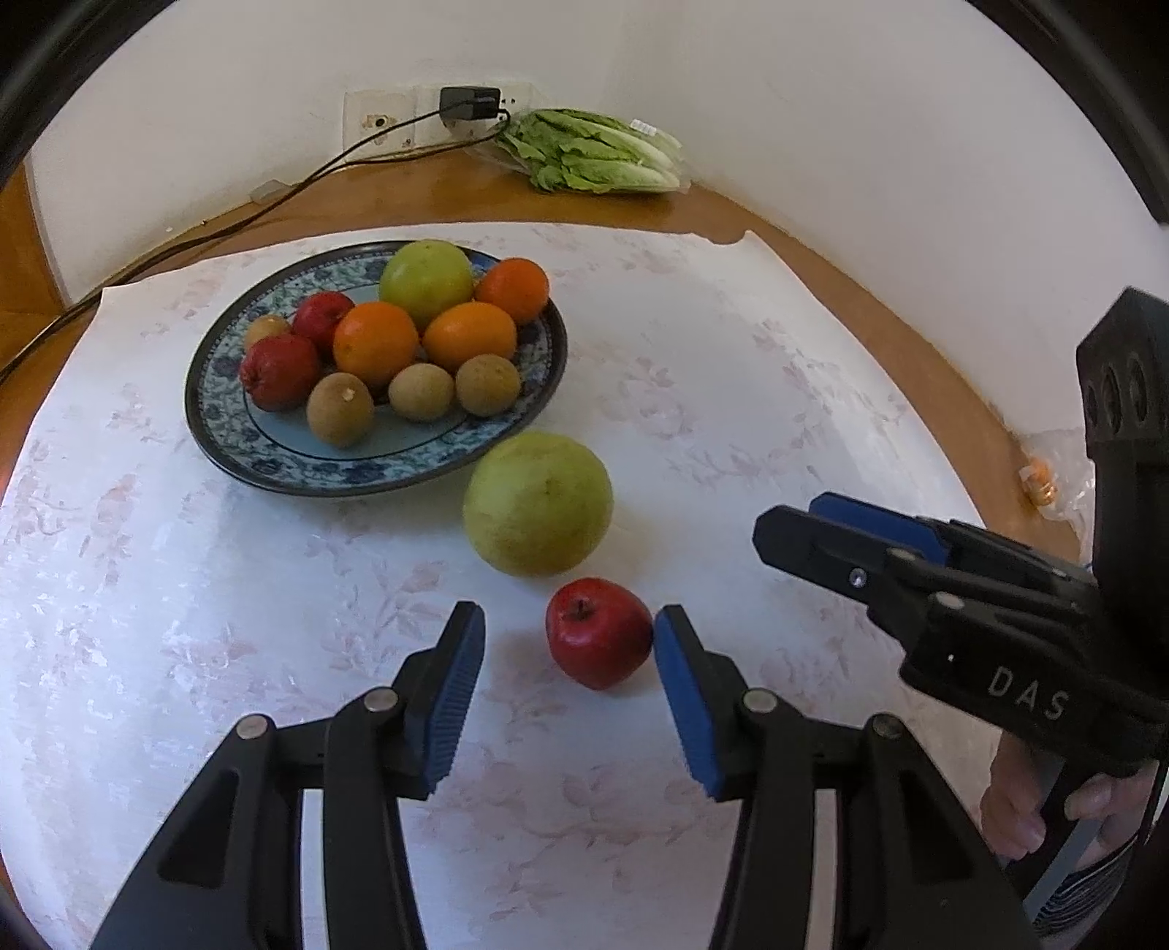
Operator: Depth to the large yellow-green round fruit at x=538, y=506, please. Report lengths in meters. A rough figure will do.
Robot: Roughly 0.12 meters
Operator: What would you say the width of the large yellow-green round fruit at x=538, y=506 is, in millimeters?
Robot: Roughly 43 millimeters
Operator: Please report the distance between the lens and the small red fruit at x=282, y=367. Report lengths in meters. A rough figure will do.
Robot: Roughly 0.14 meters
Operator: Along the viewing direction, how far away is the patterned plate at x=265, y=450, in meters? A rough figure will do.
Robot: Roughly 0.14 meters
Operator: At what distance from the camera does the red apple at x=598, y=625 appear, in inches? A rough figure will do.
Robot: Roughly 4 inches
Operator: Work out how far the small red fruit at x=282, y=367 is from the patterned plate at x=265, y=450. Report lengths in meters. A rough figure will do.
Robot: Roughly 0.03 meters
